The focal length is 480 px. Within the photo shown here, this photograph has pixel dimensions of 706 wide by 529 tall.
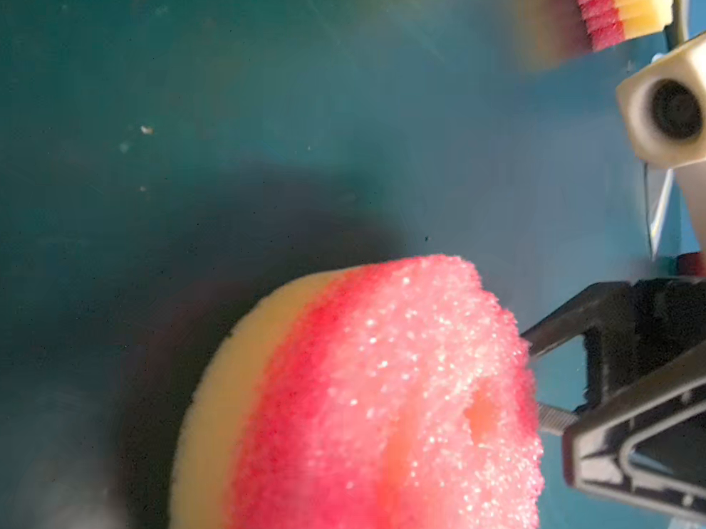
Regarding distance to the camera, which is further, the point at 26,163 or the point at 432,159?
the point at 432,159

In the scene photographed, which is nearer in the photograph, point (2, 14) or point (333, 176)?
point (2, 14)

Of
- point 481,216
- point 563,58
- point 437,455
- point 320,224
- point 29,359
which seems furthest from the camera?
point 563,58

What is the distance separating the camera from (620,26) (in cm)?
30.2

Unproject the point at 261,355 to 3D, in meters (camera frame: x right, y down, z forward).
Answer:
(-0.018, 0.017, 0.091)

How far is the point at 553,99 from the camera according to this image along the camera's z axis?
264mm

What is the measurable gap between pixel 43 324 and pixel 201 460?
3.5 centimetres

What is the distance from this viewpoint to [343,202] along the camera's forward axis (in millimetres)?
136

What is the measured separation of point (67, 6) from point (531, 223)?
0.206 metres

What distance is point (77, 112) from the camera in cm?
8.6

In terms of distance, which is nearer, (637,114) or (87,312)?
(87,312)

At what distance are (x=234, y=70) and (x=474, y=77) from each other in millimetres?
117

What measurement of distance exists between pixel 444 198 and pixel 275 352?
107 millimetres

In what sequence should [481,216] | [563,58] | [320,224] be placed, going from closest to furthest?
[320,224]
[481,216]
[563,58]

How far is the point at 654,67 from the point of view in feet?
0.485

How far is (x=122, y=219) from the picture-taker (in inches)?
3.56

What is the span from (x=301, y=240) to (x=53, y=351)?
0.201 feet

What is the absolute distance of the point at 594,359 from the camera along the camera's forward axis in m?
0.186

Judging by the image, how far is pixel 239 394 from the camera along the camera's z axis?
88 millimetres

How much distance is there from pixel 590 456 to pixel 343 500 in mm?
94

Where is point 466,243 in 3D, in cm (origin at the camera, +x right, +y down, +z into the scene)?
(4.4, -0.6, 18.8)

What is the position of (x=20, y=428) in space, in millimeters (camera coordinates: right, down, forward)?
(-54, 25, 75)

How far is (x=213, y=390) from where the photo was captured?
0.093m
